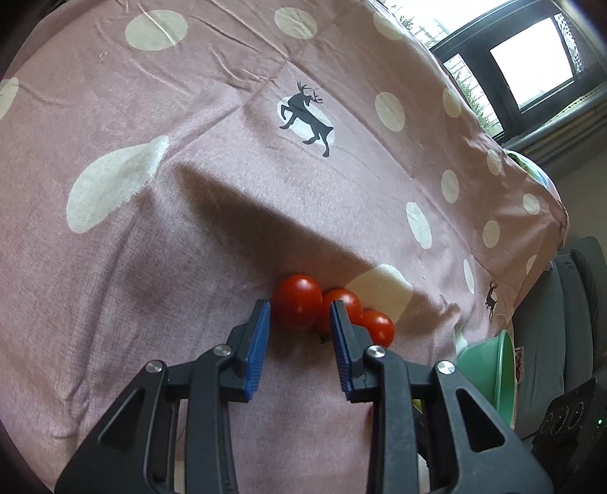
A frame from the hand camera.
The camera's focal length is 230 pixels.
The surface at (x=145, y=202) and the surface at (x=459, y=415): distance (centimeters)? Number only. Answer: 12.9
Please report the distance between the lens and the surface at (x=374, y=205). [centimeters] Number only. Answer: 20.5
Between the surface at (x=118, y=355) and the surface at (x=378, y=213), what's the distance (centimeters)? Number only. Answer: 21.1
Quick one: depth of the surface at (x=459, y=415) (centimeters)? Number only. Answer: 4.0
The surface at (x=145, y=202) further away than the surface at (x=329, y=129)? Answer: no
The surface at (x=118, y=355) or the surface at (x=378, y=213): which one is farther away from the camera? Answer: surface at (x=378, y=213)
